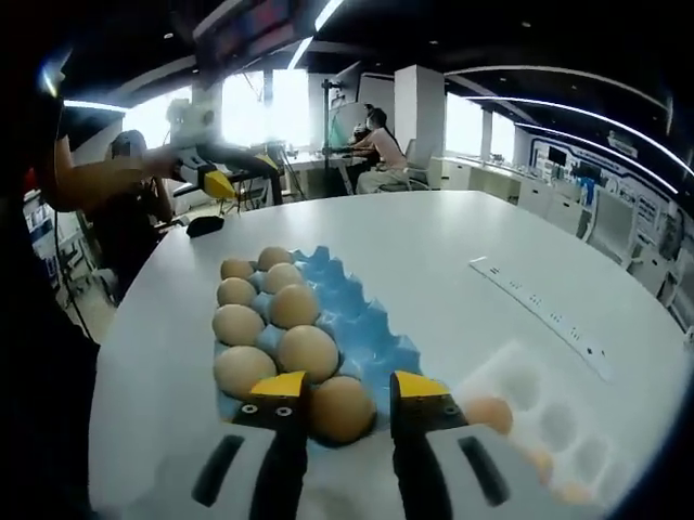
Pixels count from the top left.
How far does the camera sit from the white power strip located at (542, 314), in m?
roughly 0.216 m

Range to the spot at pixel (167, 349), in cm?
roughly 17.7 cm

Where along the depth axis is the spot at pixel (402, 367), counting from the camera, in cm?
roughly 15.4 cm

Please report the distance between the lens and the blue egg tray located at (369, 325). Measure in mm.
roughly 190 mm

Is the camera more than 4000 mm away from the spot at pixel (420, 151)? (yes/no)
no

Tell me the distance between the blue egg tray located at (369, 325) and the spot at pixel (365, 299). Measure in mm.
roughly 72 mm

